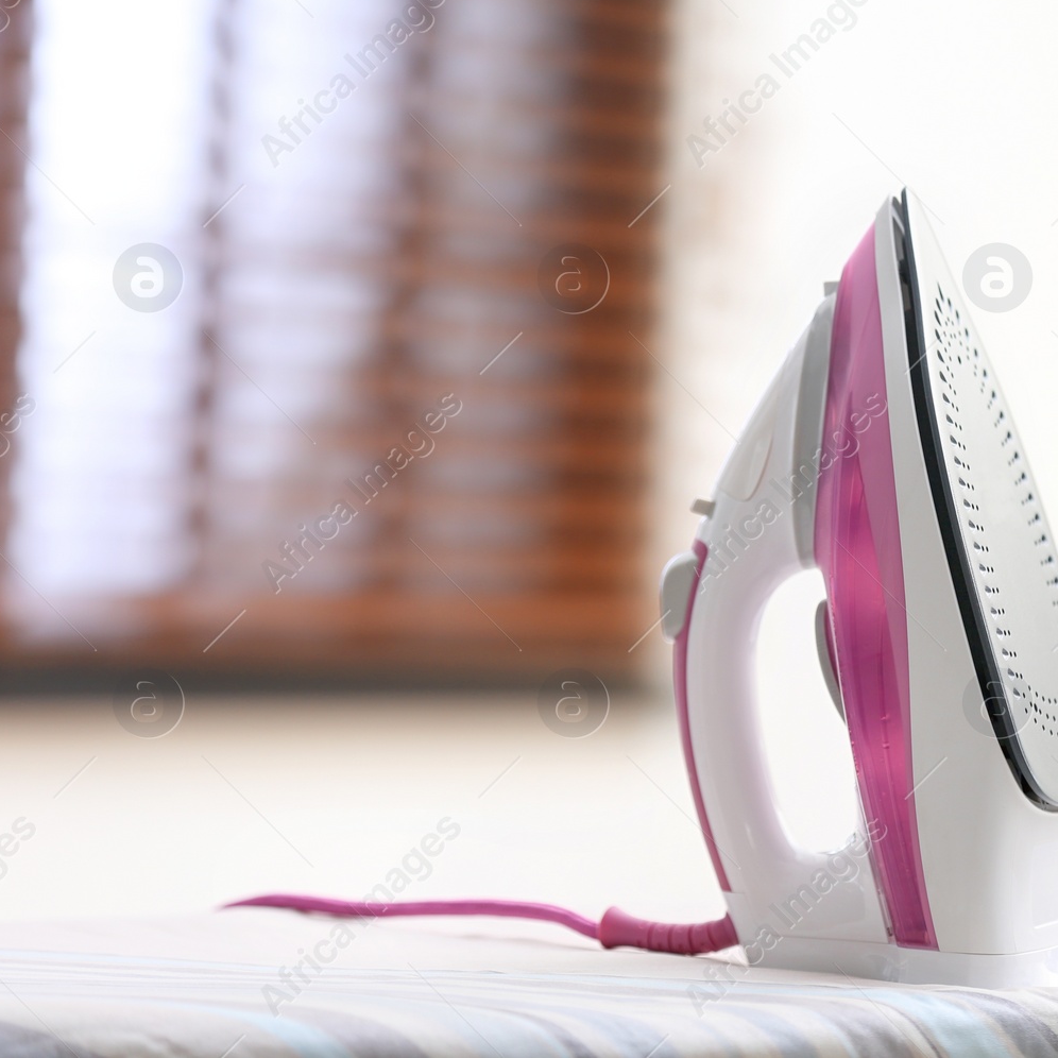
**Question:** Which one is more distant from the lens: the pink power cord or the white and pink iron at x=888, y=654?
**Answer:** the pink power cord

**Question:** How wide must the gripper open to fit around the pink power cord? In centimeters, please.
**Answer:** 0.6 centimeters

